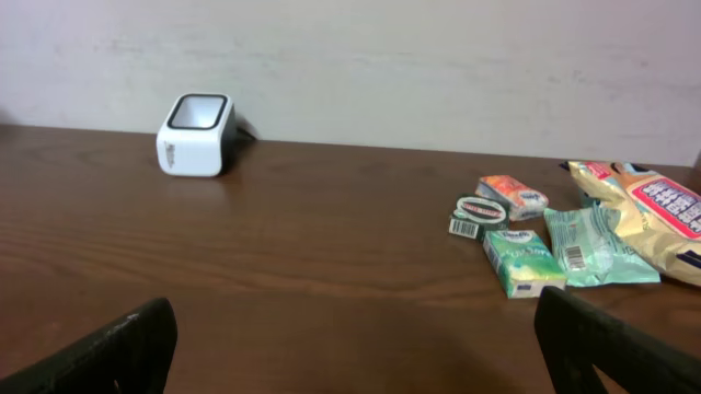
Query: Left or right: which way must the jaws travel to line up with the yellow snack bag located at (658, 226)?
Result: Right.
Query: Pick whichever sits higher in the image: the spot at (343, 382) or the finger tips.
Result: The finger tips.
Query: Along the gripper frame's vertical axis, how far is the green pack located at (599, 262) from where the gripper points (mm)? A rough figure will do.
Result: Down: 128 mm.
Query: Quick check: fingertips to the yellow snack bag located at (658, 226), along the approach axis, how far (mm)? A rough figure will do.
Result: 262 mm.
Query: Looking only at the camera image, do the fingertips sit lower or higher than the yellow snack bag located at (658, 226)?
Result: Lower.
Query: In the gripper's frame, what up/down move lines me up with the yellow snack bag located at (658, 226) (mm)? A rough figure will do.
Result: Down: 116 mm.
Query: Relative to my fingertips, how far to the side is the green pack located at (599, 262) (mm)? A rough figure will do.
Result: Right: 242 mm.
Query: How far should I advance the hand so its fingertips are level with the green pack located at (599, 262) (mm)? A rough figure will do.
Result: 213 mm.
